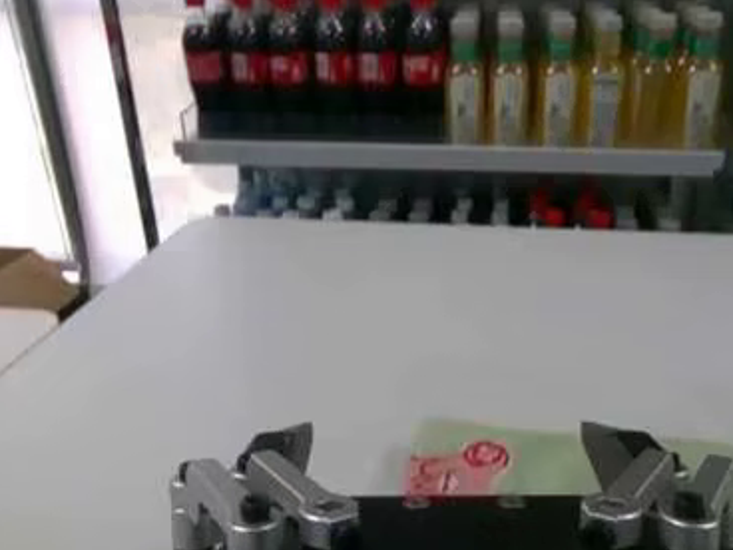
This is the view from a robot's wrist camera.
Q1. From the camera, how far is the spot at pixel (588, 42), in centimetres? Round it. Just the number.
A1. 100

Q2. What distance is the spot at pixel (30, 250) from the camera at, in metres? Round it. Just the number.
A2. 2.03

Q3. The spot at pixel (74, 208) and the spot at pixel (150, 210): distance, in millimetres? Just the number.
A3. 1018

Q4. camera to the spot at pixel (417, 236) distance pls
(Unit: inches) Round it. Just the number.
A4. 21

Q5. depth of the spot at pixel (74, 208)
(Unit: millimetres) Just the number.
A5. 1979

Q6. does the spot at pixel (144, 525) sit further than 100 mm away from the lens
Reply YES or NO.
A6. YES

